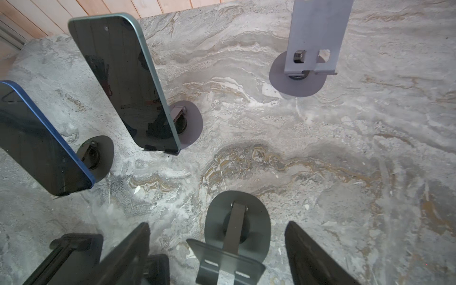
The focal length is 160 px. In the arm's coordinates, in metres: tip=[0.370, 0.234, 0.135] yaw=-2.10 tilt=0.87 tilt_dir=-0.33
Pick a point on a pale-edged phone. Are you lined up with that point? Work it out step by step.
Pale-edged phone: pixel (123, 83)
Where the gripper would land, going straight down: (238, 221)
Error right in the image ≈ -0.102 m
Error up in the image ≈ 0.121 m
Image right, in the arm's axes = (cos(yaw), sin(yaw)) = (cos(-2.10), sin(-2.10)) = (-0.505, -0.863)
Image up, in the arm's axes = (-sin(yaw), cos(yaw)) = (0.863, -0.505)
Move = error right × image right + error up × image up = -0.102 × (-0.505, -0.863) + 0.121 × (0.863, -0.505) = (0.156, 0.027) m
Goal = tip + move = (0.370, 0.234) + (0.156, 0.027) = (0.526, 0.261) m
Distance to move = √(0.156² + 0.027²) = 0.158 m
Lined up (within 0.02 m)? 0.158 ≥ 0.02, so no
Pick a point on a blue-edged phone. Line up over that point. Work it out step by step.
Blue-edged phone: pixel (37, 140)
Where the gripper would land, going straight down: (238, 221)
Error right in the image ≈ -0.247 m
Error up in the image ≈ 0.084 m
Image right, in the arm's axes = (cos(yaw), sin(yaw)) = (cos(-2.10), sin(-2.10)) = (-0.505, -0.863)
Image up, in the arm's axes = (-sin(yaw), cos(yaw)) = (0.863, -0.505)
Move = error right × image right + error up × image up = -0.247 × (-0.505, -0.863) + 0.084 × (0.863, -0.505) = (0.197, 0.171) m
Goal = tip + move = (0.370, 0.234) + (0.197, 0.171) = (0.567, 0.405) m
Distance to move = √(0.197² + 0.171²) = 0.261 m
Lined up to begin with (within 0.02 m)? 0.261 ≥ 0.02, so no
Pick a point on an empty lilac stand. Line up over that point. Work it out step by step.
Empty lilac stand: pixel (315, 37)
Where the gripper would land, going straight down: (238, 221)
Error right in the image ≈ 0.103 m
Error up in the image ≈ 0.186 m
Image right, in the arm's axes = (cos(yaw), sin(yaw)) = (cos(-2.10), sin(-2.10)) = (-0.505, -0.863)
Image up, in the arm's axes = (-sin(yaw), cos(yaw)) = (0.863, -0.505)
Move = error right × image right + error up × image up = 0.103 × (-0.505, -0.863) + 0.186 × (0.863, -0.505) = (0.109, -0.183) m
Goal = tip + move = (0.370, 0.234) + (0.109, -0.183) = (0.479, 0.051) m
Distance to move = √(0.109² + (-0.183)²) = 0.213 m
Lined up to begin with (within 0.02 m)? 0.213 ≥ 0.02, so no
